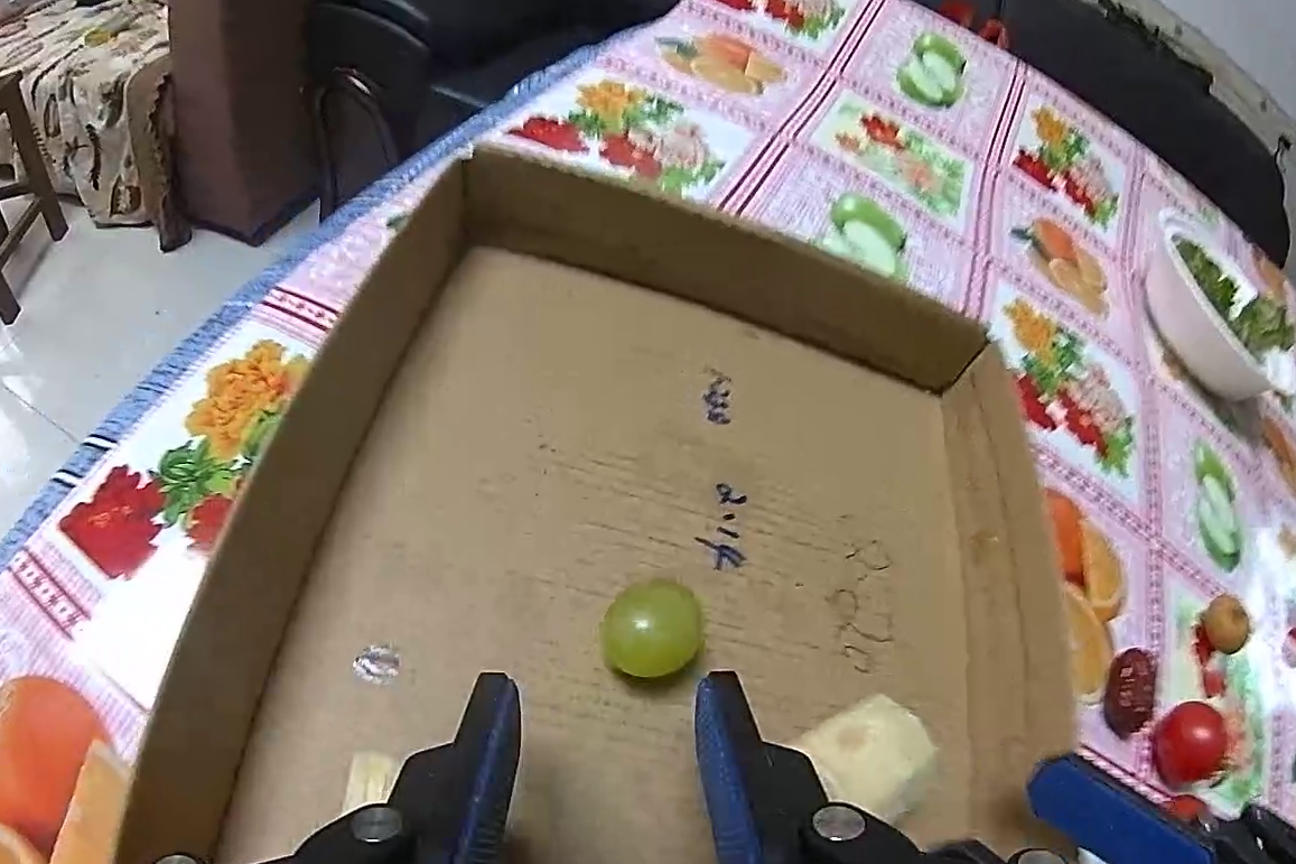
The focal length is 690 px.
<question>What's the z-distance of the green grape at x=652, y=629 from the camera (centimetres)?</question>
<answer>About 15.3 centimetres</answer>
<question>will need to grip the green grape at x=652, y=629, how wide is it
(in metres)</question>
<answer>About 0.024 metres</answer>
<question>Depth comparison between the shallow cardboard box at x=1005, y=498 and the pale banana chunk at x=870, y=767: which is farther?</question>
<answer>The shallow cardboard box</answer>
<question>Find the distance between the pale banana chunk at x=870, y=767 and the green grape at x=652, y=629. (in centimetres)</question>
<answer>About 5.9 centimetres</answer>
